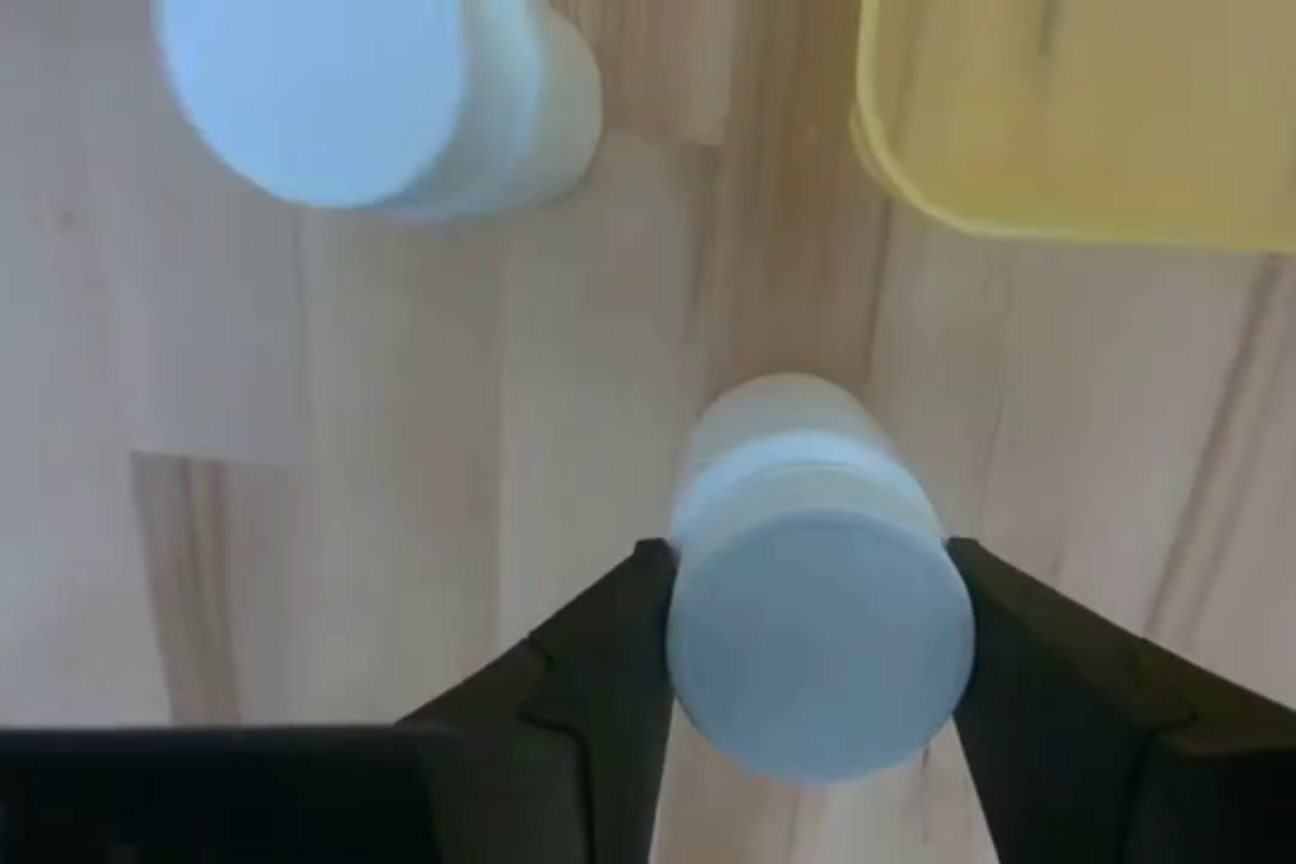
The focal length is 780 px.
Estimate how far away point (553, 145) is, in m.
0.12
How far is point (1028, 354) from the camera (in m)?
0.17
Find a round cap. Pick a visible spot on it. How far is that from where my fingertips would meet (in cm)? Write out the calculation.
Where the fingertips would meet: at (807, 568), depth ≈ 10.9 cm
Round cap: at (315, 82), depth ≈ 8.9 cm
Ahead = object depth - fingertip depth = 8.9 - 10.9 = -2.0 cm
Right of the fingertips ≈ -5.8 cm
Down from the fingertips ≈ -5.9 cm
Distance = √(ahead² + right² + down²) = √((-2.0)² + (-5.8)² + (-5.9)²) = 8.5 cm
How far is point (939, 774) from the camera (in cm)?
20.0
